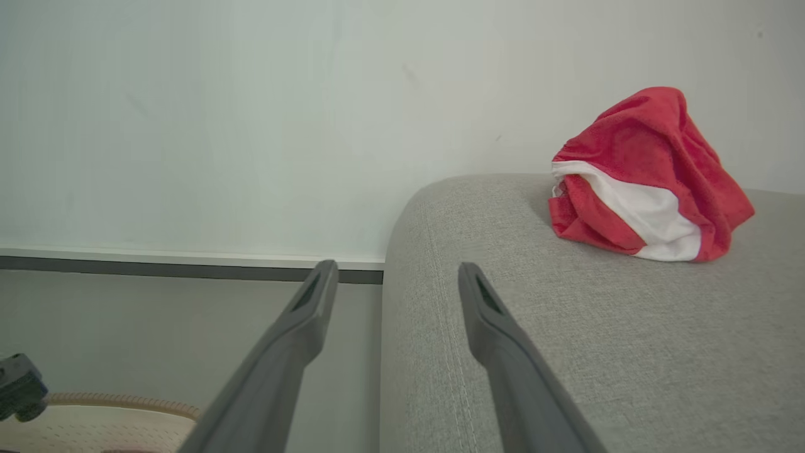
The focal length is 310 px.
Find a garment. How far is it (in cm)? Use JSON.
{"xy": [649, 202], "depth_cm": 21.1}
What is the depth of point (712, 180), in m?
0.23
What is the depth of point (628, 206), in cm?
21.4
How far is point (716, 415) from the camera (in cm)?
14.0
